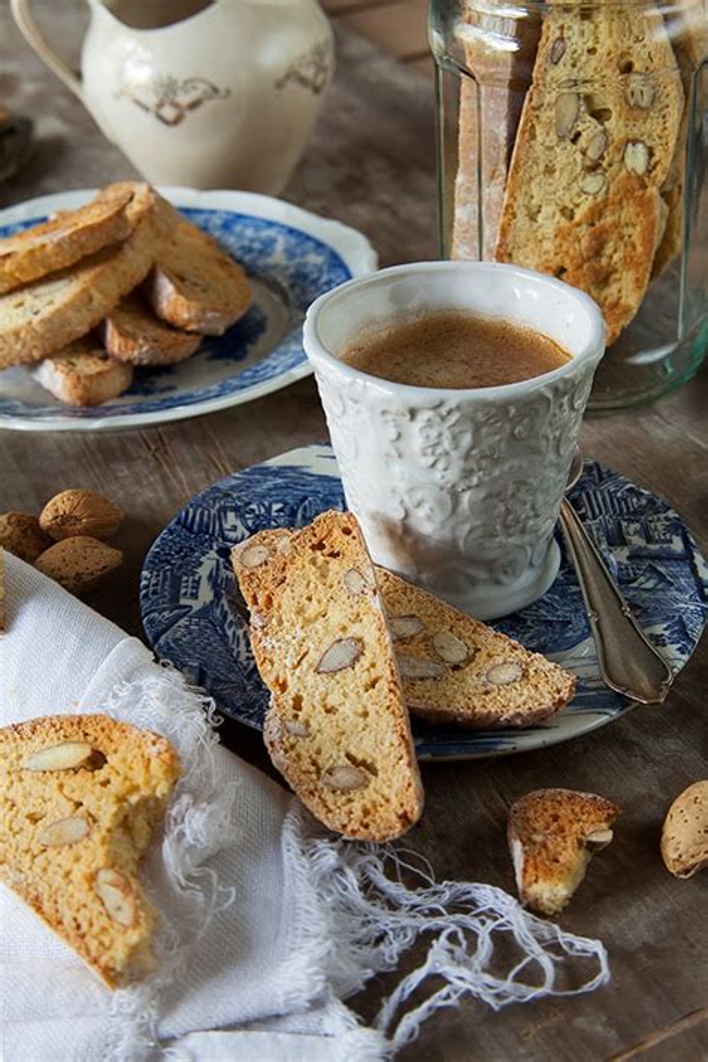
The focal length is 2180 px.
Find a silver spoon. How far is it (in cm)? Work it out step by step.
Location: (611, 616)
Opposite edges: (572, 460), (647, 702)
Apparent size = √((647 − 572)² + (702 − 460)²) = 253 px
Real size ≈ 6.7 cm
Depth = focal length × real size ÷ apparent size = 2180 × 6.7 ÷ 253 = 57.7 cm
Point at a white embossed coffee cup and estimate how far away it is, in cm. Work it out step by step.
Location: (457, 441)
Opposite edges: (433, 262), (484, 617)
Apparent size = √((484 − 433)² + (617 − 262)²) = 359 px
Real size ≈ 9.7 cm
Depth = focal length × real size ÷ apparent size = 2180 × 9.7 ÷ 359 = 58.9 cm
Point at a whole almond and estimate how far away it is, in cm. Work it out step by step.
Location: (78, 562)
Opposite edges: (35, 566), (121, 559)
Apparent size = √((121 − 35)² + (566 − 559)²) = 86 px
Real size ≈ 2.5 cm
Depth = focal length × real size ÷ apparent size = 2180 × 2.5 ÷ 86 = 63.4 cm
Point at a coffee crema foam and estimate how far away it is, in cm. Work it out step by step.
Location: (456, 353)
Opposite edges: (342, 353), (569, 356)
Apparent size = √((569 − 342)² + (356 − 353)²) = 227 px
Real size ≈ 6.4 cm
Depth = focal length × real size ÷ apparent size = 2180 × 6.4 ÷ 227 = 61.5 cm
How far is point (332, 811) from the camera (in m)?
0.52
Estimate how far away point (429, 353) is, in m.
0.62
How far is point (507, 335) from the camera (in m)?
0.62
